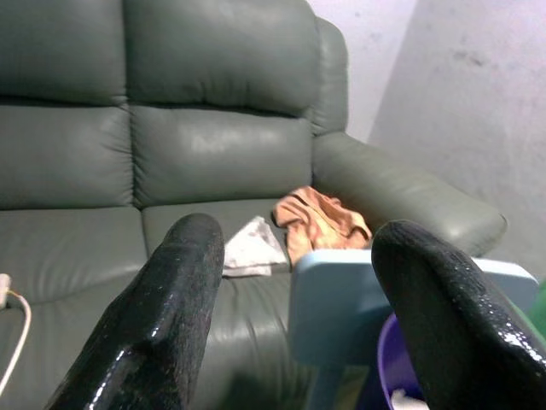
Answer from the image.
(1) Quick one: depth of the point at (73,122), in metres? Just the number.
Solution: 0.83
(2) What distance separates the point at (49,148) from the camera, in metres? Just the number.
Solution: 0.81
(3) Distance between the point at (155,300) and the point at (202,19) please
I need it in metres. Just the number.
Solution: 0.93
(4) Estimate the distance from the camera to the point at (202,19). I need it in metres. Just the number.
Solution: 0.84
(5) Is the separation between the point at (287,240) and the camera under 1.1 metres? Answer yes or no.
Solution: Yes.
